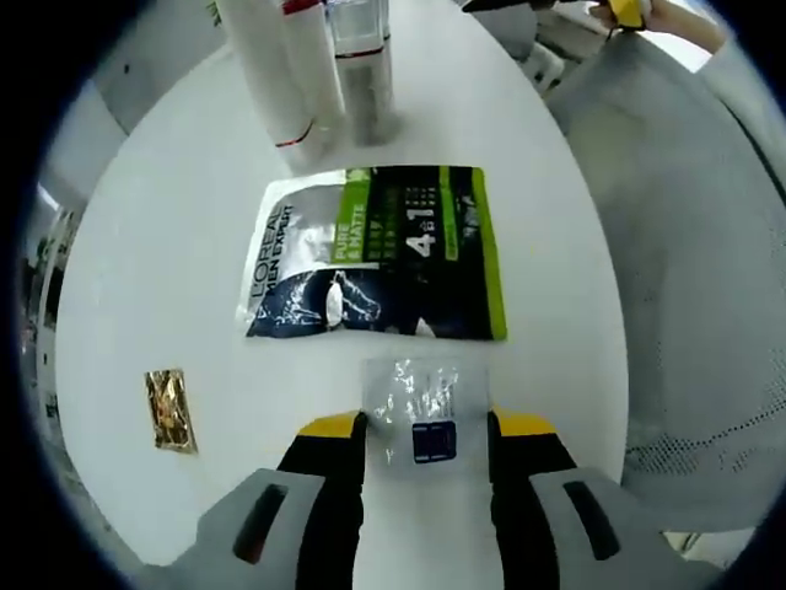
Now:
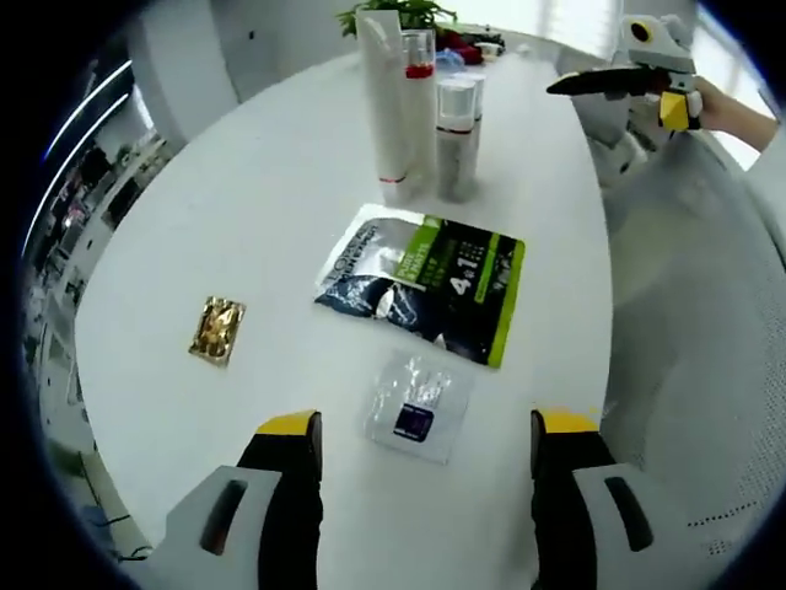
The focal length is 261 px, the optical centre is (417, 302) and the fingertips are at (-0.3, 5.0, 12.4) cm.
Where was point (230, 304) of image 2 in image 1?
[167, 374]
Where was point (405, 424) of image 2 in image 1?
[425, 448]
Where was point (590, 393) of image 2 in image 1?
[609, 336]
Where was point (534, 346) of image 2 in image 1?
[536, 293]
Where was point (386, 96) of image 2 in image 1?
[263, 46]
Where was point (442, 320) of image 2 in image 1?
[415, 299]
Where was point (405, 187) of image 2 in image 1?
[313, 144]
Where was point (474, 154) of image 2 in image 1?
[389, 81]
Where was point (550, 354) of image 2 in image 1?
[557, 298]
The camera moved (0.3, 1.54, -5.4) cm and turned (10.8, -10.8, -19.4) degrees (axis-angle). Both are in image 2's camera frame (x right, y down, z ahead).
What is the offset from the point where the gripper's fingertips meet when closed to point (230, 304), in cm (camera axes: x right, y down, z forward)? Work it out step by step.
Same point in image 1: (167, 374)
Lens distortion: too large to triangulate
Depth by eye ≈ 20.3 cm
Right of the camera ≈ -18.1 cm
Down from the camera ≈ 0.2 cm
From the fingertips = (right, down, depth) - fingertips = (-18.1, 0.2, 20.3) - (-0.3, 5.0, 12.4) = (-17.8, -4.8, 7.9) cm
Between the fingers? no
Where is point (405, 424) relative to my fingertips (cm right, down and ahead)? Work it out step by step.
Same point in image 1: (425, 448)
Lens distortion: significant, but it mostly cancels in the depth
With the camera's turn undone = (425, 448) rotated by (-10.8, 10.8, 19.4) degrees = (413, 524)
Parallax in y = 524 - 424 = 100 px
Pixels from centre = 524 - 302 = 222 px
Depth = (focal length × move down - pixels from centre × move ahead) / parallax = (261 × 1.54 - 222 × (-5.4)) / 100 = (401.94 - (-1198.8)) / 100 = 1600.74 / 100 = 16.0 cm
Right of the camera ≈ -0.8 cm
Down from the camera ≈ 8.1 cm
From the fingertips = (right, down, depth) - fingertips = (-0.8, 8.1, 16.0) - (-0.3, 5.0, 12.4) = (-0.5, 3.1, 3.6) cm
Between the fingers? no
